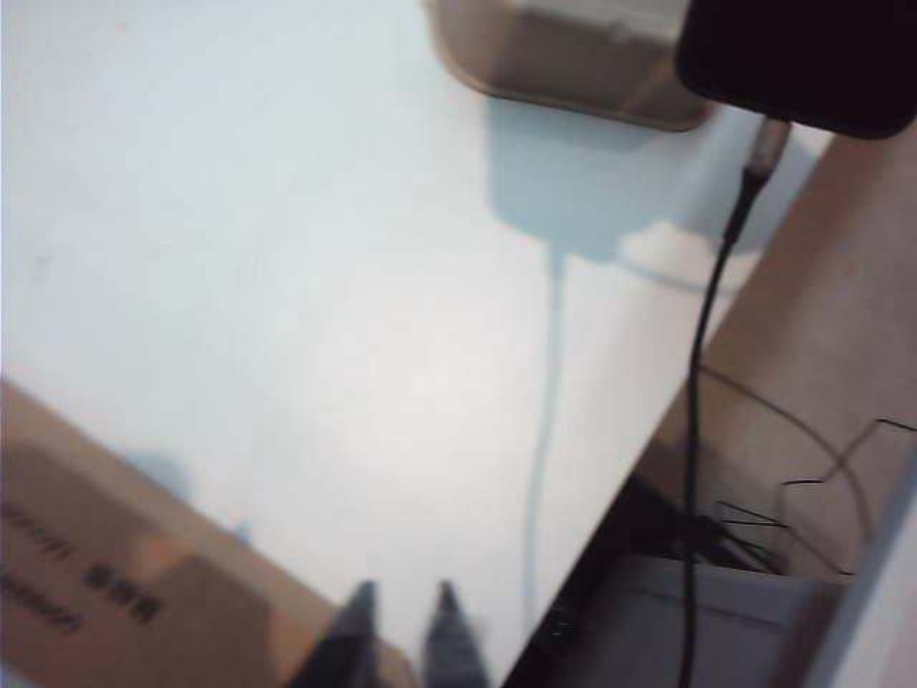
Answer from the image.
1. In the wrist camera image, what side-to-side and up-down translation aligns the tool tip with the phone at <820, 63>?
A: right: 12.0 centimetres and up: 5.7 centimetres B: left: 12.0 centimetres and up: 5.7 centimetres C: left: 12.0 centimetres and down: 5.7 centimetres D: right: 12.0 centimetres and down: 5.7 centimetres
A: right: 12.0 centimetres and up: 5.7 centimetres
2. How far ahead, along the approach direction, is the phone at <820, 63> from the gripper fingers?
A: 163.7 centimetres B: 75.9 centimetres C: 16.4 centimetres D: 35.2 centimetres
C: 16.4 centimetres
